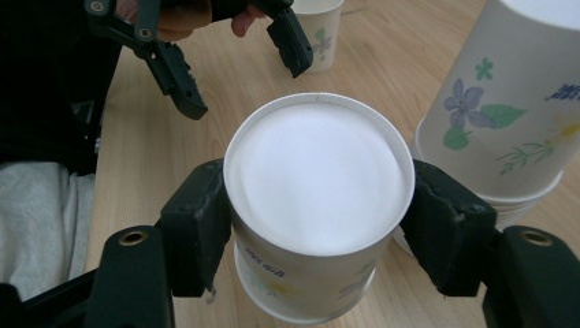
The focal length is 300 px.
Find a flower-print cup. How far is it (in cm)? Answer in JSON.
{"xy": [319, 172], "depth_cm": 8.7}
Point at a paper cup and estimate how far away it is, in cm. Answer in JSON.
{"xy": [498, 133], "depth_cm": 12.0}
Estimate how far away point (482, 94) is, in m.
0.117
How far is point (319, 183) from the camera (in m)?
0.085
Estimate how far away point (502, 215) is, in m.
0.150
